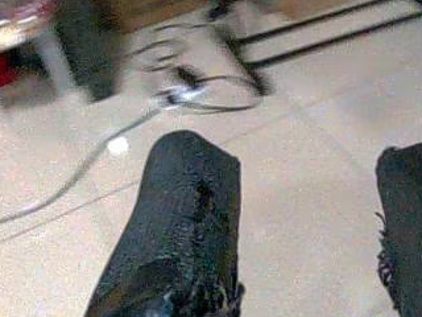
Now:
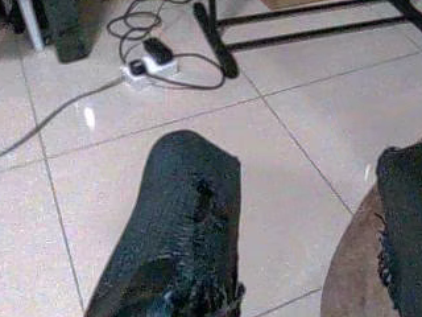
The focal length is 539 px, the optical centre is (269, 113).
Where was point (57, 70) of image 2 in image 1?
[90, 110]
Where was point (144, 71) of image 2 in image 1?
[177, 100]
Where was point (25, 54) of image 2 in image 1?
[57, 99]
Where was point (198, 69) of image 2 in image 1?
[230, 90]
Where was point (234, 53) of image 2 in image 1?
[263, 70]
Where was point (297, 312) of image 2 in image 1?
out of view
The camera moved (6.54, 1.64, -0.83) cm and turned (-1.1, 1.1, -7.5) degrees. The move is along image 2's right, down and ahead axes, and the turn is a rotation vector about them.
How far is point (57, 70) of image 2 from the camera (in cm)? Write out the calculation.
In image 1: (90, 110)
Lens distortion: small
Without the rotation = (90, 110) rotated by (1.1, -1.1, 7.5) degrees = (81, 75)
Parallax in x = 81 - 57 = 24 px
Pixels from centre = 81 - 269 = -188 px
Depth = (focal length * move right - pixels from centre * move ahead) / parallax = (539 * 6.54 - (-188) * (-0.83)) / 24 = (3525.06 - 156.04) / 24 = 3369.02 / 24 = 140.4 cm
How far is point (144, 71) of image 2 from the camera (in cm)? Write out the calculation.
In image 1: (177, 100)
Lens distortion: small
Without the rotation = (177, 100) rotated by (1.1, -1.1, 7.5) degrees = (169, 77)
Parallax in x = 169 - 144 = 25 px
Pixels from centre = 169 - 269 = -100 px
Depth = (focal length * move right - pixels from centre * move ahead) / parallax = (539 * 6.54 - (-100) * (-0.83)) / 25 = (3525.06 - 83) / 25 = 3442.06 / 25 = 137.7 cm
